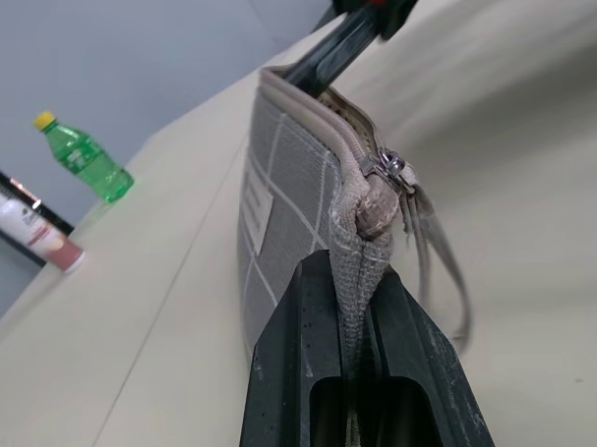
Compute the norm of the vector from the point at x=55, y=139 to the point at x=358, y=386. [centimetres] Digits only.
65.5
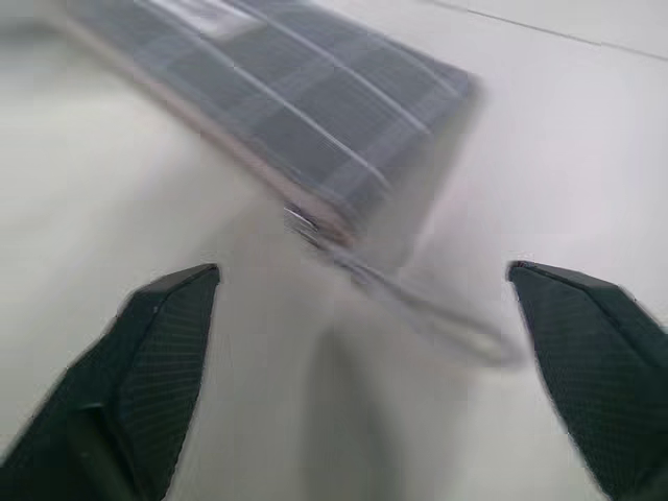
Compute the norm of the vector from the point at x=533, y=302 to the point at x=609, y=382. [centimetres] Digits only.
2.7
